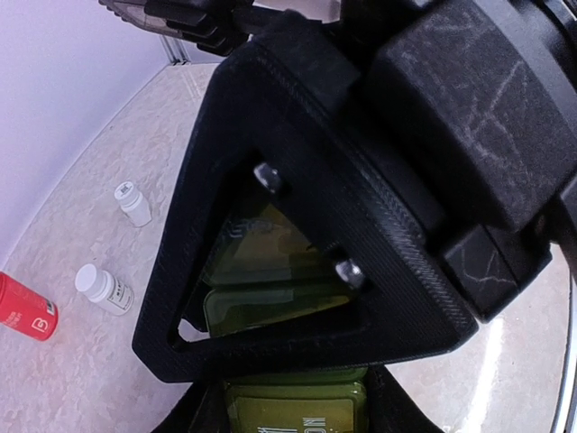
What is the range offset of the spot at pixel x=540, y=305 behind the spot at pixel x=239, y=363? 13.8 centimetres
What is the range offset of the spot at pixel x=39, y=115 behind the spot at pixel x=222, y=400? 32.9 centimetres
What is the range offset of the spot at pixel x=164, y=58 behind the spot at pixel x=322, y=313? 56.2 centimetres
What is the range offset of the spot at pixel x=33, y=339 behind the containers at x=270, y=311? 20.8 centimetres
So how far is the containers at x=270, y=311 from the spot at pixel x=33, y=339? 39.6 centimetres
